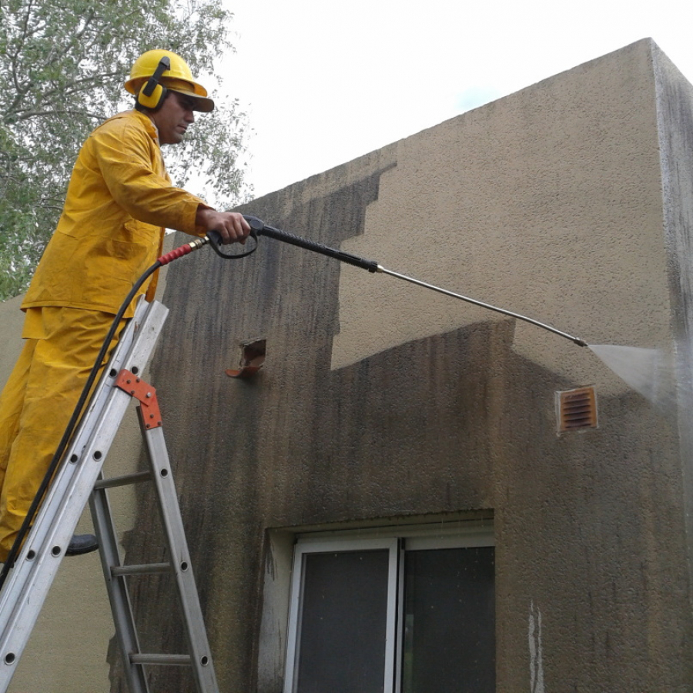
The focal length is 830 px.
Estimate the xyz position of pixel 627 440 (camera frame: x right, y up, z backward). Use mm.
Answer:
(1002, -337, -2977)

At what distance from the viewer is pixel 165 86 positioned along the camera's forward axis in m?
3.51

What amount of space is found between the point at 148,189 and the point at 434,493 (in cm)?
167

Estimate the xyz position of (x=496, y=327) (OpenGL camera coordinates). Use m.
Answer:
(0.64, 0.08, -3.55)

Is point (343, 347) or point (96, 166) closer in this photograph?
point (96, 166)

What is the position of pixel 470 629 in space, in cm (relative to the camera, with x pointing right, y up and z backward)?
(50, -115, -338)

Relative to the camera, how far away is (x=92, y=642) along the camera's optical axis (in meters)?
4.57

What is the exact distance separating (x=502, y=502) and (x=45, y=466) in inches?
67.0

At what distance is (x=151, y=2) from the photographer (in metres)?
13.5

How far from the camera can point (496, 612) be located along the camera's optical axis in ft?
10.3

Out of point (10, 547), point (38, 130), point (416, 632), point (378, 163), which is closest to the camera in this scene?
point (10, 547)

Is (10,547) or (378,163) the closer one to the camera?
(10,547)

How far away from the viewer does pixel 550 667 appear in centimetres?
291

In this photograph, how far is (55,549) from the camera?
8.18ft

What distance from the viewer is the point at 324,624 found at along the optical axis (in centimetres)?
387

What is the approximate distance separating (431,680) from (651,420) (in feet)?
4.63

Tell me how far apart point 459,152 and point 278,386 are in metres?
1.49

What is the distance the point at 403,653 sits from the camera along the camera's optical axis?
356 cm

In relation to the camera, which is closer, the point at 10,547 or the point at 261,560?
the point at 10,547

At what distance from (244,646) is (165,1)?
1245 cm

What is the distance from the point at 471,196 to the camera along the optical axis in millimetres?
3891

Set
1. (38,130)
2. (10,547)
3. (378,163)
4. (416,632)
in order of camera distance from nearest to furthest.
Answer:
1. (10,547)
2. (416,632)
3. (378,163)
4. (38,130)

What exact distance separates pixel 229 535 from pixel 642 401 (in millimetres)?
2183
